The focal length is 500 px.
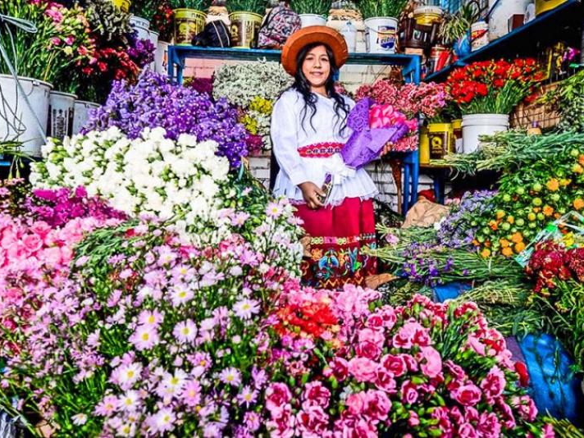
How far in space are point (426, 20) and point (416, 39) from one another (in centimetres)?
22

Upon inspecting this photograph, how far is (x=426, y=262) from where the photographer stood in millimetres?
2726

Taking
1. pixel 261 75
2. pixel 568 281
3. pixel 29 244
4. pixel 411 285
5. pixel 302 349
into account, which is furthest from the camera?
pixel 261 75

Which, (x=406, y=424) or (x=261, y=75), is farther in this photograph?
(x=261, y=75)

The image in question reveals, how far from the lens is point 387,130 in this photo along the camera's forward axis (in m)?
3.07

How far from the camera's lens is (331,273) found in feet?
10.9

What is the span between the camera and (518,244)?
8.14 feet

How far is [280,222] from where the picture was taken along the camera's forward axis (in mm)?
1817

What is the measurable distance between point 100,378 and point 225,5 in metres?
4.93

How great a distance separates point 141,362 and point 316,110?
8.60 feet

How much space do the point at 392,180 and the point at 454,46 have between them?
171 centimetres

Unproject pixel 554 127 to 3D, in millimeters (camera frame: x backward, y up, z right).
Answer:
(-3028, 544, 1561)

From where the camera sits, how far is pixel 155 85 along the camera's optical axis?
2.15 m

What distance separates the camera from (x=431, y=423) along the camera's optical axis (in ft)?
3.58

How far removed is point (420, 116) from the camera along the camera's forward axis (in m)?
4.75

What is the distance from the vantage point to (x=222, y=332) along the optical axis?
107 cm

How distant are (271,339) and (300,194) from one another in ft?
7.34

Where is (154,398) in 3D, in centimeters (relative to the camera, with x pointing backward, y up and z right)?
(-101, -36, -28)

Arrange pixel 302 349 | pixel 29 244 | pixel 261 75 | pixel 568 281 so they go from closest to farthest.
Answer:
pixel 302 349 < pixel 29 244 < pixel 568 281 < pixel 261 75

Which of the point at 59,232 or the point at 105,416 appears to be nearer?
the point at 105,416

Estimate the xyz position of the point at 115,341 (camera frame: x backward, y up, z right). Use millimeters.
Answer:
(-1121, -276, -398)

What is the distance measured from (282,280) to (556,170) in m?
1.81

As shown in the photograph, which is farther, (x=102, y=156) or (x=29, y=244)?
(x=102, y=156)
